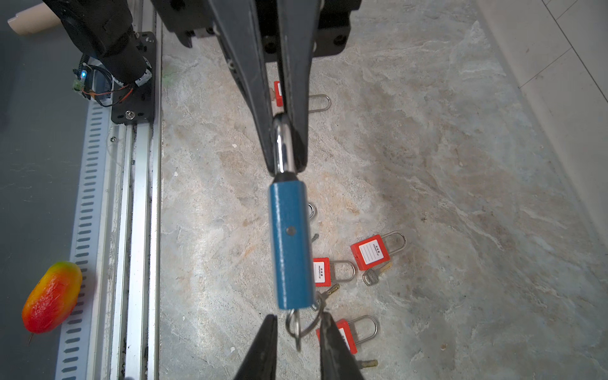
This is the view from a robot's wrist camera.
Which of the point at (63, 166) and the point at (115, 328) is the camera farther from?
point at (63, 166)
How far off is the point at (369, 74) from the point at (227, 127) (m)? Digits only.
0.307
Let me know the depth of the point at (227, 127). Give it in m. Digits only.
0.400
